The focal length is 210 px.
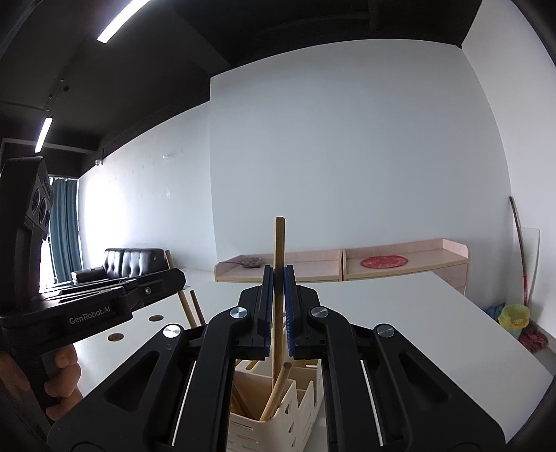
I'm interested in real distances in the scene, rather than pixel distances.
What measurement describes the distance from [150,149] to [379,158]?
2637 mm

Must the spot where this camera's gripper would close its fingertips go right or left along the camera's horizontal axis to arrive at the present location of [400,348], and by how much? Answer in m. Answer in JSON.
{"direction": "right", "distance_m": 0.042}

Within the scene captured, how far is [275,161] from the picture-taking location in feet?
5.309

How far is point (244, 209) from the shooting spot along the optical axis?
171.1 cm

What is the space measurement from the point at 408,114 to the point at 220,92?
171.1cm

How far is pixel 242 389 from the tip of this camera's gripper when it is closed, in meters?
0.148

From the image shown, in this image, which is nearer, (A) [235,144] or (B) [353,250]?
(B) [353,250]

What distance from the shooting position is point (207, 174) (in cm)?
203.2

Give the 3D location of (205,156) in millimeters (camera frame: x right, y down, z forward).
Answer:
(-724, -638, 2042)

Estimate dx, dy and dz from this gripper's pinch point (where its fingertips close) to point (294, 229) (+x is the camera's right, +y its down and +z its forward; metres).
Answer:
(0.130, 0.041, 1.450)

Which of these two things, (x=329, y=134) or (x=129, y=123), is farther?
(x=129, y=123)

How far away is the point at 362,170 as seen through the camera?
140.5 cm

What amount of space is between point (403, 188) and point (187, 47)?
2.214 meters

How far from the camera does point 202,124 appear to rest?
6.758ft

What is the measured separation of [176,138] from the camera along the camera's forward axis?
220.1 centimetres

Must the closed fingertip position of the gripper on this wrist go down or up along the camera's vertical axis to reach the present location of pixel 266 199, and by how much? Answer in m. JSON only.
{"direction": "up", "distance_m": 0.191}

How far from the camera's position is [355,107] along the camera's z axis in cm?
139.3

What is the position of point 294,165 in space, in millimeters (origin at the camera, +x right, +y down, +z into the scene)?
(133, -401, 1570)

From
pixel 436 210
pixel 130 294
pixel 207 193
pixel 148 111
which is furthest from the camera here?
pixel 148 111

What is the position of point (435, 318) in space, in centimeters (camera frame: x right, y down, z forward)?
(43.8, 27.3, 42.0)

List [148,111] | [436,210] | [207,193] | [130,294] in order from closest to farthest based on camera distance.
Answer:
[130,294], [436,210], [207,193], [148,111]

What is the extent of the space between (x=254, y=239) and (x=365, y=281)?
101.0 cm

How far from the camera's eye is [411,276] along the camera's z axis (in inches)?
31.26

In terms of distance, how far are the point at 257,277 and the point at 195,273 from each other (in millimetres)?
1020

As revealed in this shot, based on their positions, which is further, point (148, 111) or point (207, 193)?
point (148, 111)

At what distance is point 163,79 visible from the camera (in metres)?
1.934

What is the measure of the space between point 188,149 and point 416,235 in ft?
7.572
